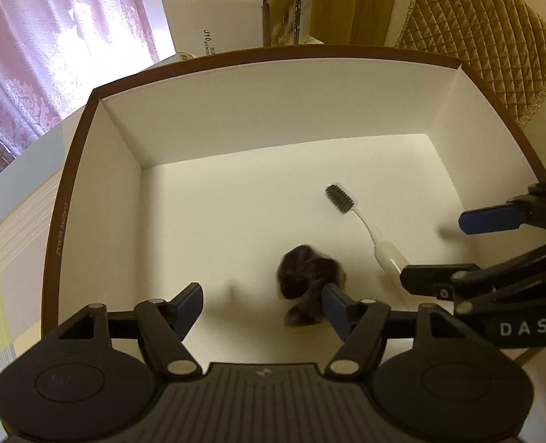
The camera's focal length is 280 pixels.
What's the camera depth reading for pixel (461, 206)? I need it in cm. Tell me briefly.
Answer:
The camera depth at pixel (461, 206) is 25.2 centimeters.
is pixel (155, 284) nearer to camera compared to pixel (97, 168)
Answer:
Nope.
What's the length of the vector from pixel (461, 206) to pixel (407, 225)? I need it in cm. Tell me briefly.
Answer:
The straight-line distance between pixel (461, 206) and pixel (407, 225) is 8.1 centimeters.
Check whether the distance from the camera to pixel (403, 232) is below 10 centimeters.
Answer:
Nope.
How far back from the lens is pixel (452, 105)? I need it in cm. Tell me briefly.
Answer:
The camera's distance to pixel (452, 105) comes out to 23.0 centimeters.
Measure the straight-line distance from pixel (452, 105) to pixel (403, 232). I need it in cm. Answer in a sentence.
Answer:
Taking depth into account, pixel (452, 105) and pixel (403, 232) are 14.9 centimeters apart.
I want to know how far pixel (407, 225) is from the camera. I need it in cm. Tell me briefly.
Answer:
The camera's distance to pixel (407, 225) comes out to 24.4 centimeters.
